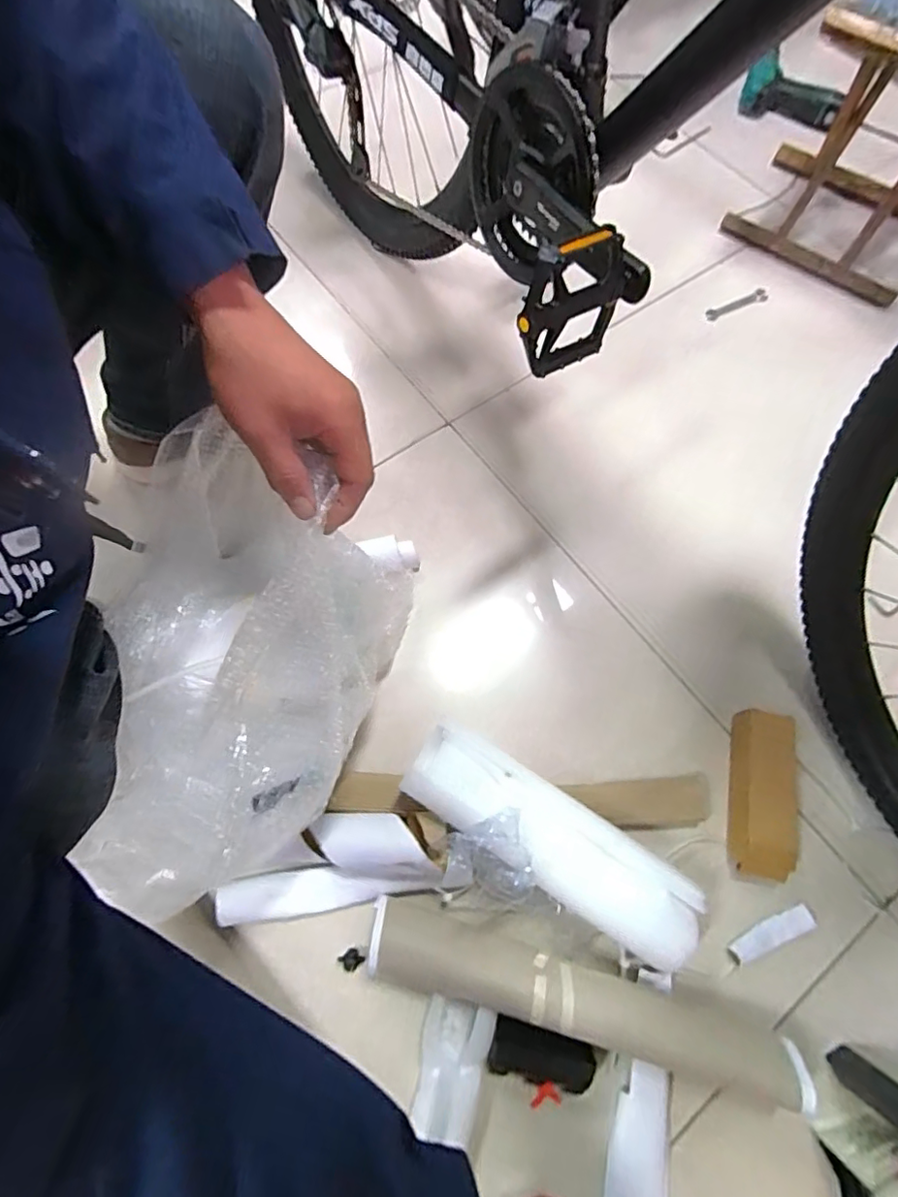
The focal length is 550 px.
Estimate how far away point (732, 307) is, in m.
0.915
